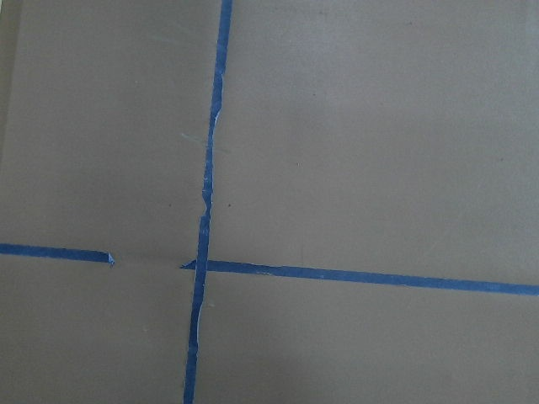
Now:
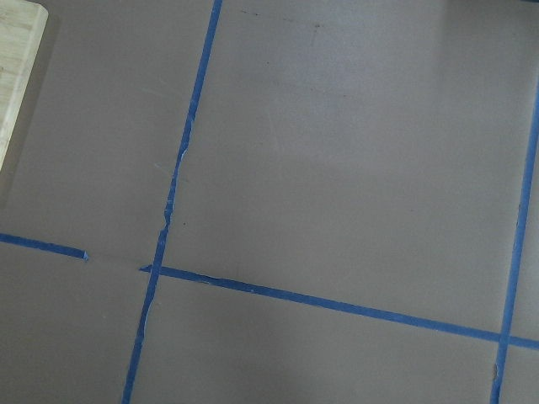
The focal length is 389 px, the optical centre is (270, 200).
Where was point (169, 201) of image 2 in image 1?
[207, 179]
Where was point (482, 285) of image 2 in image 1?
out of view
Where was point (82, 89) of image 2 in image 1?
[71, 44]
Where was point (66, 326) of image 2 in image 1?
[100, 347]
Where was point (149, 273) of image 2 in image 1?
[194, 271]
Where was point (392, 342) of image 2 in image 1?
[490, 316]
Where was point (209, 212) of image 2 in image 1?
[258, 188]
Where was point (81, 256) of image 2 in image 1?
[104, 259]
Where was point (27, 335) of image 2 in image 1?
[52, 363]
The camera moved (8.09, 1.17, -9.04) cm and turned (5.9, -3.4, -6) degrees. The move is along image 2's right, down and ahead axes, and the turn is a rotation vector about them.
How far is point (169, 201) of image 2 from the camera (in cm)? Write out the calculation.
In image 1: (207, 179)
Lens distortion: small
Without the rotation = (207, 179) rotated by (-5.9, 3.4, 6) degrees = (231, 214)
Shift in x = 231 - 169 = 62 px
Pixels from centre = 231 - 270 = -39 px
Depth = (focal length × move right - pixels from centre × move ahead) / shift = (389 × 8.09 - (-39) × (-9.04)) / 62 = (3147.01 - 352.56) / 62 = 2794.45 / 62 = 45.1 cm
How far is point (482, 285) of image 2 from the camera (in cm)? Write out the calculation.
In image 1: out of view, so can't triangulate
Estimated depth ≈ 44.2 cm
